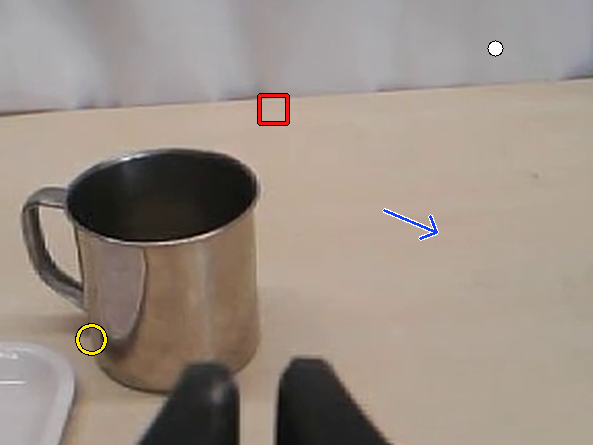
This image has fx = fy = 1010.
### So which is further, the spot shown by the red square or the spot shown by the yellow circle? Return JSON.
{"result": "spot shown by the red square"}

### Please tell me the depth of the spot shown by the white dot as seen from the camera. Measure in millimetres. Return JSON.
{"result_mm": 706}

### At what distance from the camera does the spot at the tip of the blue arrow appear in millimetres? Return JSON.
{"result_mm": 546}

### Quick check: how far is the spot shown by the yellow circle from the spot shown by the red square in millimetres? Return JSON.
{"result_mm": 275}

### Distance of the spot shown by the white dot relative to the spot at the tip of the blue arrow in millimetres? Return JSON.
{"result_mm": 212}

